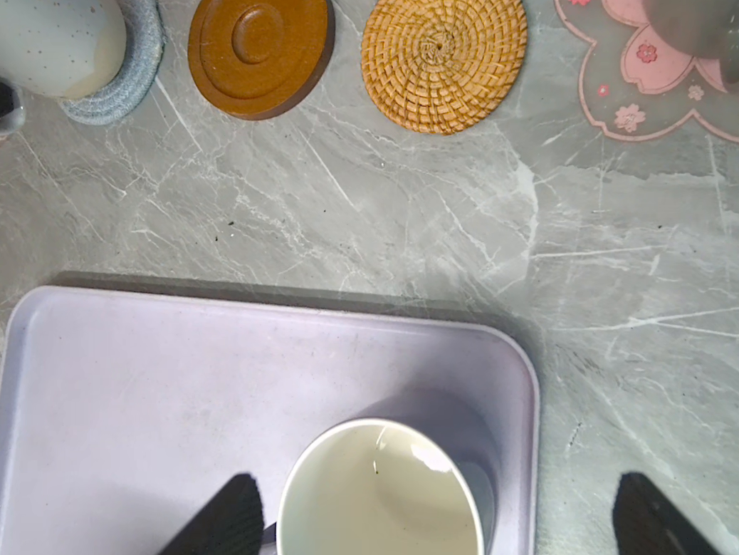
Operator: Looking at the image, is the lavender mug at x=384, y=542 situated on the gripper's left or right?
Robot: left
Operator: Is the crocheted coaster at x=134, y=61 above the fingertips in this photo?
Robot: yes
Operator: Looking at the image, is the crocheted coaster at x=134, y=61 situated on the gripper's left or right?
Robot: left
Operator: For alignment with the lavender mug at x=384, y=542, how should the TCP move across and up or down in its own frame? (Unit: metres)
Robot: 0.025 left, 0.161 down
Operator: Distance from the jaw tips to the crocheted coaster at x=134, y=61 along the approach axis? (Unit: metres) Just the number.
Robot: 0.313
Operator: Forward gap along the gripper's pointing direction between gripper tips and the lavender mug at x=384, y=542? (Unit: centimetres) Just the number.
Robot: 9.0
